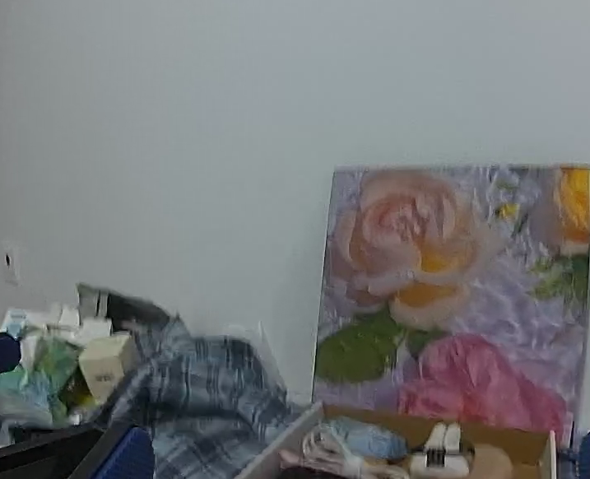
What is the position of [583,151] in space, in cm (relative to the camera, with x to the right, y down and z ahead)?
(29.3, -9.6, 45.6)

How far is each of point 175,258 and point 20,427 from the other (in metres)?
0.363

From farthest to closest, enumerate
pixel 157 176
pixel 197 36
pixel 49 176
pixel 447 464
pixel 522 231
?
pixel 49 176, pixel 157 176, pixel 197 36, pixel 522 231, pixel 447 464

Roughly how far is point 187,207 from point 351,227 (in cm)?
27.9

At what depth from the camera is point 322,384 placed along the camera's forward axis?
0.563 metres

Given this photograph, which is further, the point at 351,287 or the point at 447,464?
the point at 351,287

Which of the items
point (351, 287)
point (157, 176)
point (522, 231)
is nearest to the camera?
point (522, 231)

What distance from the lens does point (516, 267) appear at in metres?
0.462

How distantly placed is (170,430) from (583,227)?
18.65 inches

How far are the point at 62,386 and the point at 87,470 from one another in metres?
0.531

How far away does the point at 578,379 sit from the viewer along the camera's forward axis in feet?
1.344

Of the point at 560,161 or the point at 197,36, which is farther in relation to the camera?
the point at 197,36

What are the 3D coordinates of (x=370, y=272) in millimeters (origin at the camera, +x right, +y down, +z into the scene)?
(83, 36, 551)

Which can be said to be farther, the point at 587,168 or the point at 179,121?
the point at 179,121

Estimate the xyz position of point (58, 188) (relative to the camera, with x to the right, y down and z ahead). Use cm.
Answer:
(-46.6, -10.5, 91.7)

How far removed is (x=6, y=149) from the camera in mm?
1034

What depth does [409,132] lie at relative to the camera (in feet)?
1.823

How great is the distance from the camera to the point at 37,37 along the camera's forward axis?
3.127 feet

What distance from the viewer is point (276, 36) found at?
0.639 meters

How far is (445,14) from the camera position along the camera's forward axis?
52.2 cm

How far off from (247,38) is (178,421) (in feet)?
1.643

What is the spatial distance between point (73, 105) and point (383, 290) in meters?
0.696

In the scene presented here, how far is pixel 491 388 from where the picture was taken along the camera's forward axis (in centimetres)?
45.6
